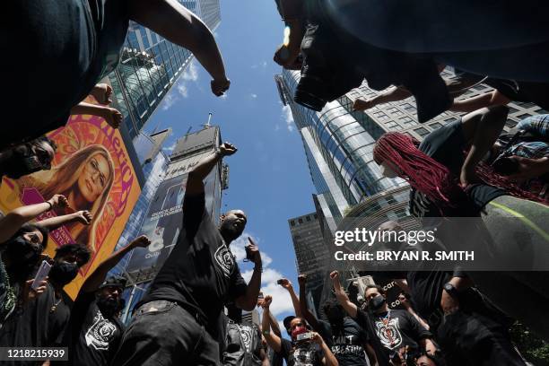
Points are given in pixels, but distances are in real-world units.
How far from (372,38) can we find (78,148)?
508 inches

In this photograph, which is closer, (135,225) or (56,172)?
(56,172)

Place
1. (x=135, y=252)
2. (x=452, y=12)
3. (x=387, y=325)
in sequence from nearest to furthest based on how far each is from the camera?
(x=452, y=12), (x=387, y=325), (x=135, y=252)

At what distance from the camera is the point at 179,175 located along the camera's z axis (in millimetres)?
44906

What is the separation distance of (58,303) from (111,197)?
11367 mm

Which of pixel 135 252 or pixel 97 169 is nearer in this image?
pixel 97 169

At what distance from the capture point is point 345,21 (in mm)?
1049

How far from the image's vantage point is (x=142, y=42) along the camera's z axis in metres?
30.3

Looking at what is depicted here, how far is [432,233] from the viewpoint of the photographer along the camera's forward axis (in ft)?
7.11

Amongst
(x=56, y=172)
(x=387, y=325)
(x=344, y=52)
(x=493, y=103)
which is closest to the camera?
(x=344, y=52)

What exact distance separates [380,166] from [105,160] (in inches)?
544

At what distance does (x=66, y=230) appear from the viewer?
35.3 ft

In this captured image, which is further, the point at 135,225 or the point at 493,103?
the point at 135,225

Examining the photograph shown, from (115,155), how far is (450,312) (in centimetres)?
1520

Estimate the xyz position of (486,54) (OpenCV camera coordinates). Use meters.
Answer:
(0.81, -0.49, 1.06)

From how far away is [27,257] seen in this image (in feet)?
7.45

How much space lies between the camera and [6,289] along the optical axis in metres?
1.75

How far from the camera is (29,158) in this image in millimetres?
2105

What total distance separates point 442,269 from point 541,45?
1.86m

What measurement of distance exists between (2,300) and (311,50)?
2.32 m

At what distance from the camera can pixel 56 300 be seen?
321cm

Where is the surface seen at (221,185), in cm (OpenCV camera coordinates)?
(-1151, 48, 5975)

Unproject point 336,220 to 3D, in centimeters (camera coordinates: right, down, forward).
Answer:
(1193, 712, 5300)
